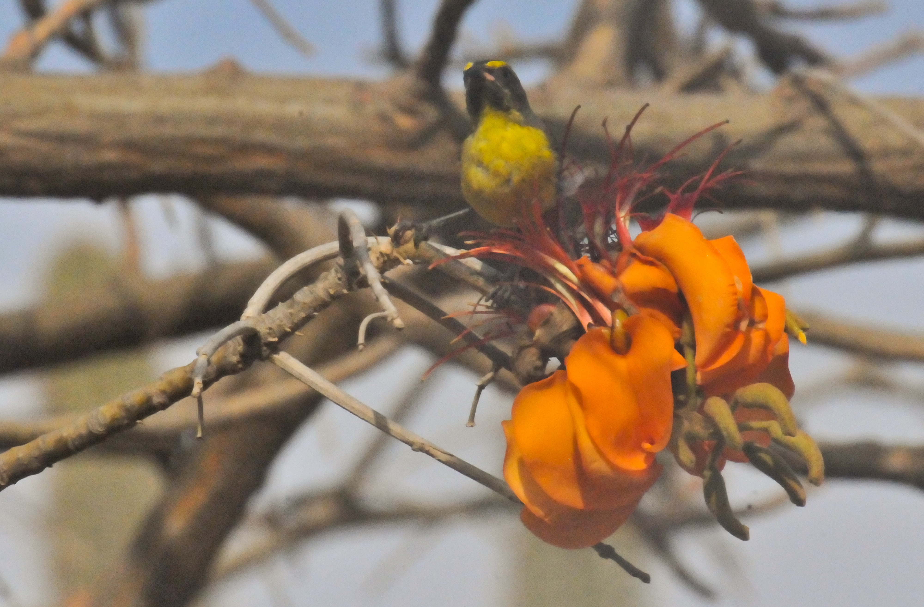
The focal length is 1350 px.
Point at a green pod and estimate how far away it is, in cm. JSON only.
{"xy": [722, 503], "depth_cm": 53.3}
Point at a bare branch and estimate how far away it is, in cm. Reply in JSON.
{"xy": [425, 446], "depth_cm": 59.7}
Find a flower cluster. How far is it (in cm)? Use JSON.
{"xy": [646, 360], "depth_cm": 53.4}
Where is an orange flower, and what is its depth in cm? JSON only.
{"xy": [592, 435], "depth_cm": 53.5}
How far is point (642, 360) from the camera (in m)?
0.534
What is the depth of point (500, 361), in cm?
62.4
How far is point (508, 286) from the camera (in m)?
0.636
